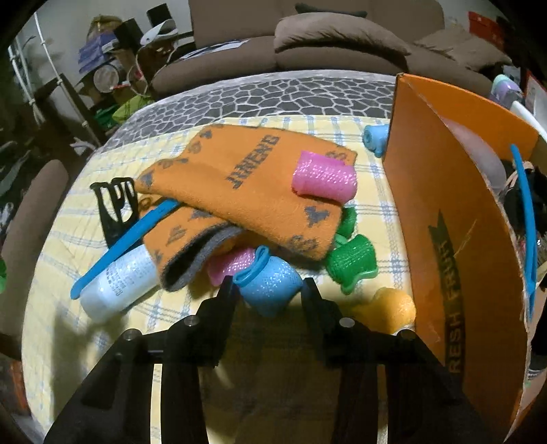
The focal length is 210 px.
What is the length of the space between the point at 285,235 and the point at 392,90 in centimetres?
36.1

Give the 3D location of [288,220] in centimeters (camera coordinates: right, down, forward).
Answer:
(1.0, -0.3, 10.1)

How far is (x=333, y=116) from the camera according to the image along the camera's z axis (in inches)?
8.83

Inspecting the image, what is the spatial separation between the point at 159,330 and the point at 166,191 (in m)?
0.10

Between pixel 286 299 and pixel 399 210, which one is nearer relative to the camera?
pixel 286 299

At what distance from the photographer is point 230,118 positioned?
24.6 cm

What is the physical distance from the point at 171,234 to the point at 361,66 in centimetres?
88.6

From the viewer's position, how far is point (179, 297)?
132mm

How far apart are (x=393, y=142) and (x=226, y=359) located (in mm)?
199

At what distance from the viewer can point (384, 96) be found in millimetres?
252

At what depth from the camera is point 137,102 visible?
858 mm

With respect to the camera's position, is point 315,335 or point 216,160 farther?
point 216,160

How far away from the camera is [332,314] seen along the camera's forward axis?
0.08 meters

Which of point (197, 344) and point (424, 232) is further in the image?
point (424, 232)

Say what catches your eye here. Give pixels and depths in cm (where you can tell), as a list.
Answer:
- stiff orange cardboard box [441,219]: 7.9 cm
- blue mesh roller [268,289]
- soft orange knitted sock [246,191]: 10.5 cm

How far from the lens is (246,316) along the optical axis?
0.12 meters

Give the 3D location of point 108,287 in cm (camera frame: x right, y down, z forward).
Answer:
(-11.6, 4.4, 11.5)

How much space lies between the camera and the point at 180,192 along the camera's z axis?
0.11m
